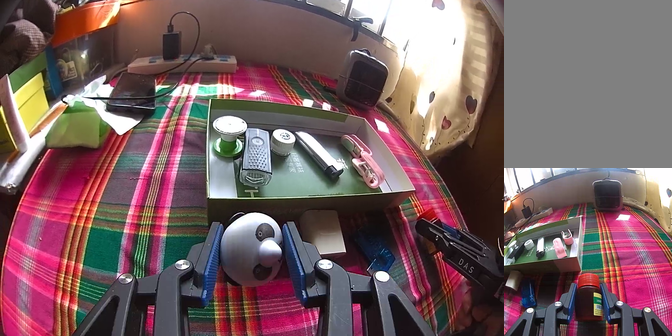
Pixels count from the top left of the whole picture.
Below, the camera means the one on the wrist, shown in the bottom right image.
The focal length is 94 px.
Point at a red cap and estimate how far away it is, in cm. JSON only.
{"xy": [588, 280], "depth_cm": 10.9}
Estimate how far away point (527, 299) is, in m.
0.12
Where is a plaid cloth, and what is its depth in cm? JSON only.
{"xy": [641, 259], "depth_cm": 15.7}
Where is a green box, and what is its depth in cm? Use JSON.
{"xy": [565, 265], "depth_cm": 14.7}
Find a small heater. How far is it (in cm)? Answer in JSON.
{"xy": [608, 196], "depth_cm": 27.9}
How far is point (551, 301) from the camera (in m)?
0.13
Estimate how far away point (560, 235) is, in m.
0.24
